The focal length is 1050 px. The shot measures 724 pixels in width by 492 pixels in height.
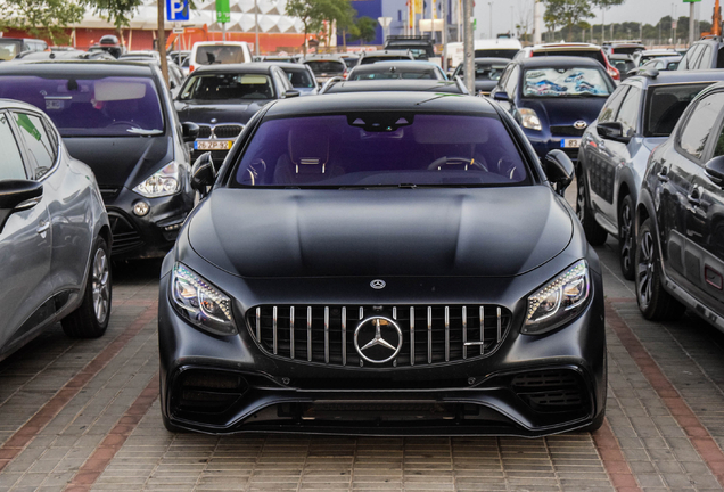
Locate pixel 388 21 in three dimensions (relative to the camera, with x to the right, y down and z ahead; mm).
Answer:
(1509, -12679, 59281)

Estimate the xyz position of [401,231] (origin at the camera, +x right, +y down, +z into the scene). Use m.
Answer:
(0.18, -0.06, 4.71)

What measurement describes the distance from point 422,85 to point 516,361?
14.6ft

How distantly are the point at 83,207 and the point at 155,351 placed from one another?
104cm

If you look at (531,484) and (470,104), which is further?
(470,104)

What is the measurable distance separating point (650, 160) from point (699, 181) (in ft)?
4.20

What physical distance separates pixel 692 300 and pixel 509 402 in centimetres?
233

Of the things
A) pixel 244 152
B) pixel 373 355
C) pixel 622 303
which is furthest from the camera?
pixel 622 303

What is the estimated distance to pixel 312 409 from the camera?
425cm

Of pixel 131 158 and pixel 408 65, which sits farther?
pixel 408 65

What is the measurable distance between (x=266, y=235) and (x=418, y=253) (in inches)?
28.0

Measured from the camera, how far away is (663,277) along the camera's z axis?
677 centimetres

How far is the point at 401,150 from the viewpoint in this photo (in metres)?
5.74

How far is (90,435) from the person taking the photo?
4.98 meters

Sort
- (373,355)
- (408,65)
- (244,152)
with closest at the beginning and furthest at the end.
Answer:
(373,355), (244,152), (408,65)

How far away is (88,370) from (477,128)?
267 centimetres

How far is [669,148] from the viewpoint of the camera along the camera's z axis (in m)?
6.98

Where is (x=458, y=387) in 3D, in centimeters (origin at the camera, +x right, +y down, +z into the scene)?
(38, 56, 418)

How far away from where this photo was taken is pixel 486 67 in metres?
27.3

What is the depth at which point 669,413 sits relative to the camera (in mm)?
5184

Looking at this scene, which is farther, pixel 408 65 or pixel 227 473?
pixel 408 65

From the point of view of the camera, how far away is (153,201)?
8781 mm

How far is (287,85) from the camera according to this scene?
57.2 ft
